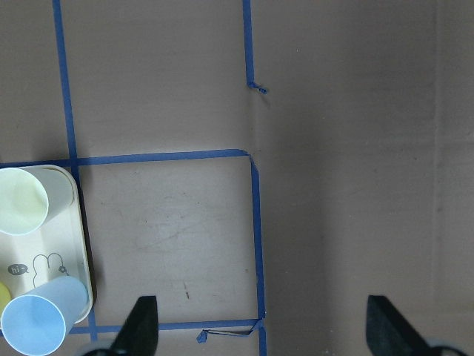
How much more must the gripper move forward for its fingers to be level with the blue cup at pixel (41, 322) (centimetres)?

26.5 cm.

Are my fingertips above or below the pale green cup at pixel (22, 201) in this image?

Below.

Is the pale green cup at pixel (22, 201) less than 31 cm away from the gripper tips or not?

Nope.

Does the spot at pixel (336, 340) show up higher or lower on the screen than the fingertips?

Lower.

